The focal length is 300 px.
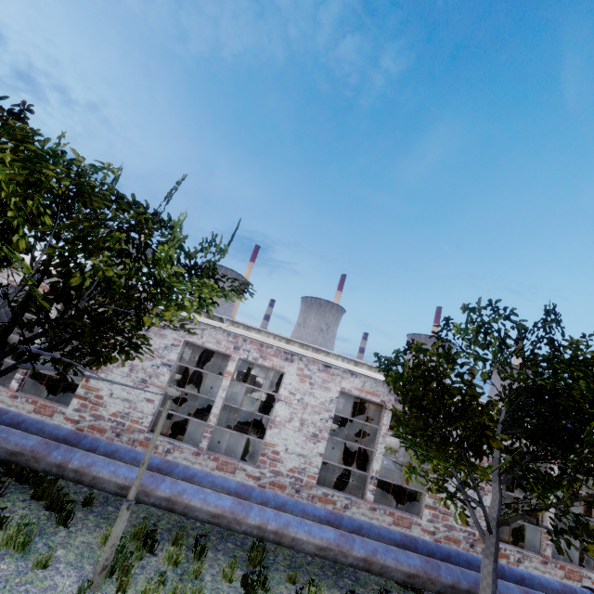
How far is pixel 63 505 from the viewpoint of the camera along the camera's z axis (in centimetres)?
615

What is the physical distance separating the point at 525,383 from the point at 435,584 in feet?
15.7

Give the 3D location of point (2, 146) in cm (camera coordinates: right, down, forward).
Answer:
(-417, -214, 421)

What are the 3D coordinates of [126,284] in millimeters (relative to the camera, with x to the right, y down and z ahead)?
(-5542, -408, 9664)

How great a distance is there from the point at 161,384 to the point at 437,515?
1012 centimetres

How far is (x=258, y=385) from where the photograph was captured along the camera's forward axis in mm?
31453

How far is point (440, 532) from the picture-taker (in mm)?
9727

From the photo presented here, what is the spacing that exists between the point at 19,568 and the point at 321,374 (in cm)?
801

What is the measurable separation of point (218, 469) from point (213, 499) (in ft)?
10.8

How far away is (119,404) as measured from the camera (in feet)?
31.6

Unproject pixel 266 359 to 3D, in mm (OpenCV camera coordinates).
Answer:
(-1060, 2202, 10438)

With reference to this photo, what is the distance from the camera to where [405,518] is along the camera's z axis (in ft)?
31.9

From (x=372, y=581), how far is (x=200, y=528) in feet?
15.1

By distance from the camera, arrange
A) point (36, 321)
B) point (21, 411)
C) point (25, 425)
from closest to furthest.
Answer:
point (36, 321) < point (25, 425) < point (21, 411)

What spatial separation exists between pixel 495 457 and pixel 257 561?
560cm

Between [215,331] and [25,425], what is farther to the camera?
[215,331]

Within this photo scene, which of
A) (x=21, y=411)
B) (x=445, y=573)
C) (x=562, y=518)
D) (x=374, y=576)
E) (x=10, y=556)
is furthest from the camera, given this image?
(x=562, y=518)

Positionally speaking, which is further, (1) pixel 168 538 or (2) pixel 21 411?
(2) pixel 21 411

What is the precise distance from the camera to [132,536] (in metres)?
6.24

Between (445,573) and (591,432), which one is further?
(445,573)

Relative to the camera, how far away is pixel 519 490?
21766mm

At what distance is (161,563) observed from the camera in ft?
19.4

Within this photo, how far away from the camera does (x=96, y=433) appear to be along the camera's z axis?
9.38 m
